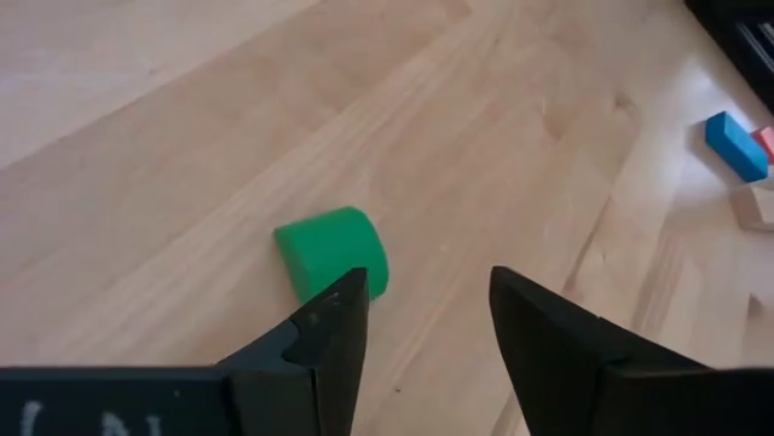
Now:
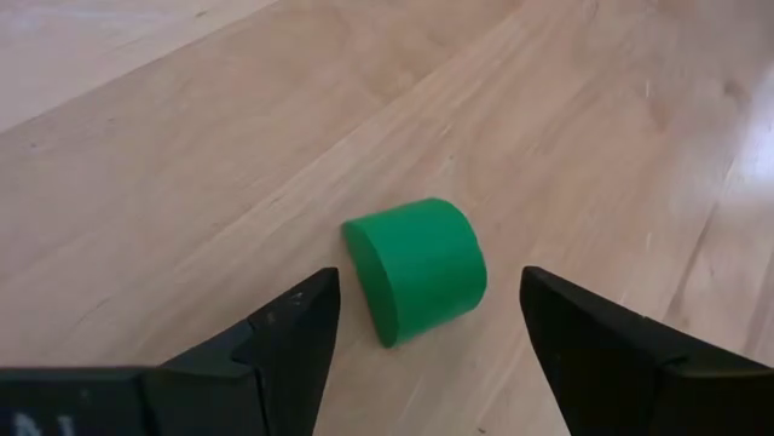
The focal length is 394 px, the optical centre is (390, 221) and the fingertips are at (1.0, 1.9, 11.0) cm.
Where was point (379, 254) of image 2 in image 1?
[302, 255]
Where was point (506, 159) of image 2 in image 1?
[415, 171]
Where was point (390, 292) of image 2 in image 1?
[309, 281]
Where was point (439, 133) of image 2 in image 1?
[358, 154]
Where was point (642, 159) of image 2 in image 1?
[540, 165]
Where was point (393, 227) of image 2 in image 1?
[312, 231]
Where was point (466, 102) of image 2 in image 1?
[381, 127]
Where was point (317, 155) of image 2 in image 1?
[253, 177]
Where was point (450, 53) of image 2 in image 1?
[366, 89]
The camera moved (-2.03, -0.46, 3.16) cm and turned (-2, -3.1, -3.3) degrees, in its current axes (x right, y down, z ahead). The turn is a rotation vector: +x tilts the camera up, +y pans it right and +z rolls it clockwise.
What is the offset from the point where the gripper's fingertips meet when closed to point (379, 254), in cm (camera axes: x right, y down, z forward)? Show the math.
Same point in image 1: (302, 255)
Lens distortion: small
Without the rotation = (302, 255) rotated by (2, 3.1, 3.3) degrees = (323, 236)
Parallax in x = 323 - 379 = -56 px
Pixels from centre = 323 - 390 = -67 px
Depth = (focal length * move right - pixels from centre * move ahead) / parallax = (394 * (-2.03) - (-67) * 3.16) / (-56) = (-799.82 - (-211.72)) / (-56) = -588.1 / (-56) = 10.5 cm
Right of the camera = (x - centre x) * depth / focal length = (379 - 390) * 10.5 / 394 = -0.3 cm
Down from the camera = (y - centre y) * depth / focal length = (254 - 221) * 10.5 / 394 = 0.9 cm
From the fingertips = (right, down, depth) - fingertips = (-0.3, 0.9, 10.5) - (1.0, 1.9, 11.0) = (-1.3, -1.0, -0.5) cm
Is that point where the fingertips would close? maybe
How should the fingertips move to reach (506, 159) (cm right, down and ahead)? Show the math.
Same point in image 1: (415, 171)
Lens distortion: small
Without the rotation = (415, 171) rotated by (2, 3.1, 3.3) degrees = (440, 159)
Parallax in x = 440 - 506 = -66 px
Pixels from centre = 440 - 390 = 50 px
Depth = (focal length * move right - pixels from centre * move ahead) / parallax = (394 * (-2.03) - 50 * 3.16) / (-66) = (-799.82 - 158) / (-66) = -957.82 / (-66) = 14.5 cm
Right of the camera = (x - centre x) * depth / focal length = (506 - 390) * 14.5 / 394 = 4.3 cm
Down from the camera = (y - centre y) * depth / focal length = (159 - 221) * 14.5 / 394 = -2.3 cm
From the fingertips = (right, down, depth) - fingertips = (4.3, -2.3, 14.5) - (1.0, 1.9, 11.0) = (3.3, -4.2, 3.5) cm
Is that point where the fingertips would close? no
